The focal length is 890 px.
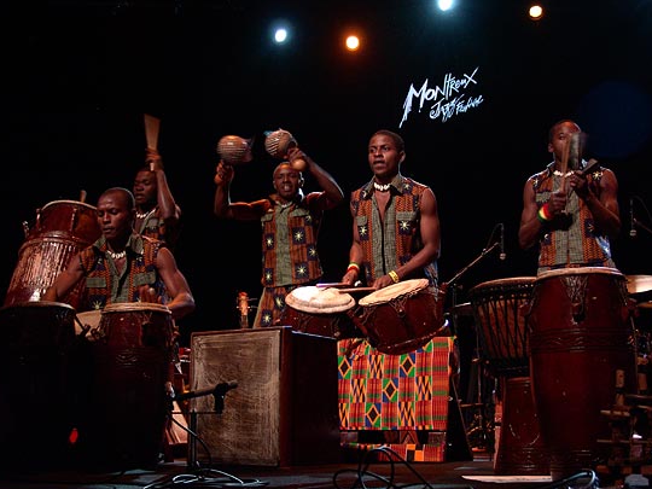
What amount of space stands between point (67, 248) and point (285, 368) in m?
2.79

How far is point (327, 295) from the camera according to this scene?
5.54m

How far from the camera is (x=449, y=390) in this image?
5693 millimetres

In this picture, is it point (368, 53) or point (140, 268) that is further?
point (368, 53)

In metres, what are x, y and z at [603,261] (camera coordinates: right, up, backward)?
(1.53, -0.09, -4.92)

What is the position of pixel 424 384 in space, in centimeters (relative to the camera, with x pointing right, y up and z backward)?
(63, -89, -568)

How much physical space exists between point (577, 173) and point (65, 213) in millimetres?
4104

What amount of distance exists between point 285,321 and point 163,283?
2.83ft

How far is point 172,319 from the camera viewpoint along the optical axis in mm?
5115

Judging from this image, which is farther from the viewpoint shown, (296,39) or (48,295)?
(296,39)

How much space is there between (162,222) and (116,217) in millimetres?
1226

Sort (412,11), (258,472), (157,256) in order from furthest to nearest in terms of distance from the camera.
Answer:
(412,11)
(157,256)
(258,472)

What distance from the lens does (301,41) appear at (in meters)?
10.4

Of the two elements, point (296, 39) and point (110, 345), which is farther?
point (296, 39)

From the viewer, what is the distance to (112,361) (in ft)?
15.8

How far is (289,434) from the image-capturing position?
15.9 feet

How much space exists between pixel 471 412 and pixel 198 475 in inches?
199

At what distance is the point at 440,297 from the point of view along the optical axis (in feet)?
18.3

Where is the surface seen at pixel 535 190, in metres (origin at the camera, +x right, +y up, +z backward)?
(1.23, 0.32, -5.22)

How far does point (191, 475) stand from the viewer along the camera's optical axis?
3832 millimetres

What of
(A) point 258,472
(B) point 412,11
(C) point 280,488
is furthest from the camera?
(B) point 412,11

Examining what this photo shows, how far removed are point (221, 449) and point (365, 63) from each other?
243 inches

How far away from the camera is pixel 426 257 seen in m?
5.70
